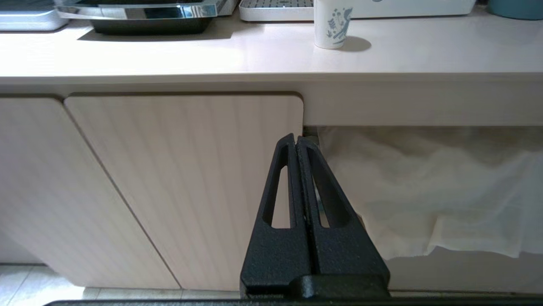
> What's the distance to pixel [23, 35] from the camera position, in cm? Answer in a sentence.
The depth is 57.1 cm.
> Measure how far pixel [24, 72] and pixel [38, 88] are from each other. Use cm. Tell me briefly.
Straight line: 2.9 cm.
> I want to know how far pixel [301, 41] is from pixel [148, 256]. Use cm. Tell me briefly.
Roughly 76.3 cm.
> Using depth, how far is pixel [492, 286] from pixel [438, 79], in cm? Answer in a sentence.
I get 94.2 cm.
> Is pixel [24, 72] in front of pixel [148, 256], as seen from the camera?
yes
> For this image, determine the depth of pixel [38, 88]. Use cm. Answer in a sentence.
Its depth is about 46.2 cm.
